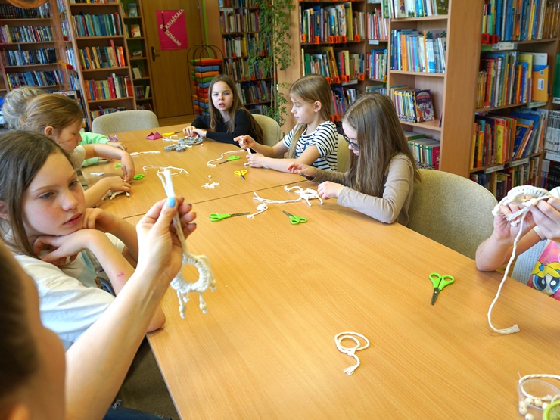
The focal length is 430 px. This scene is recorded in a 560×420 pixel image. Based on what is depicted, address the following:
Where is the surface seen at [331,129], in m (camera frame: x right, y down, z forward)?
(0.30, -0.46, 2.43)

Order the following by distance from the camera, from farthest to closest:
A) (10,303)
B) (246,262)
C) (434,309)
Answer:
1. (246,262)
2. (434,309)
3. (10,303)

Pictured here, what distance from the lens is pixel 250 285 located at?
1.19 m

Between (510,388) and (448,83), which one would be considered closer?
(510,388)

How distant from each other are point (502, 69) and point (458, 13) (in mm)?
610

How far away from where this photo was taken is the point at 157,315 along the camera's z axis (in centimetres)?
103

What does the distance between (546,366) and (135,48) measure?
761 cm

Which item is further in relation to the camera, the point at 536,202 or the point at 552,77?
the point at 552,77

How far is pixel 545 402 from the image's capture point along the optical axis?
0.73 meters

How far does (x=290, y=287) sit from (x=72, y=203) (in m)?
0.67

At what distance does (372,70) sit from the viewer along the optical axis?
4380mm

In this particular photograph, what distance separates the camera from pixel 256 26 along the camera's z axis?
6.46 m

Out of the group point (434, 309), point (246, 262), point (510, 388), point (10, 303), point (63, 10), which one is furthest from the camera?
point (63, 10)

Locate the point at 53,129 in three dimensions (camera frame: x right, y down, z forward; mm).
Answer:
(-1046, -374, 2021)

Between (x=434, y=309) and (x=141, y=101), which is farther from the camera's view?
(x=141, y=101)

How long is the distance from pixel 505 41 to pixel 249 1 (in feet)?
14.1

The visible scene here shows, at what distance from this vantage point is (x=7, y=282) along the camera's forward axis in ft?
1.20

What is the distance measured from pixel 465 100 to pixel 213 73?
400 cm

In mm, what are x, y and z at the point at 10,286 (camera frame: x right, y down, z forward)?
(-225, 64, 367)

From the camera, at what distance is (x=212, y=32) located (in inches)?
268

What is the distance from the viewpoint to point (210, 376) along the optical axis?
2.88ft

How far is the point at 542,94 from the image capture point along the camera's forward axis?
317 cm

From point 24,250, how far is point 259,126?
2.23 meters
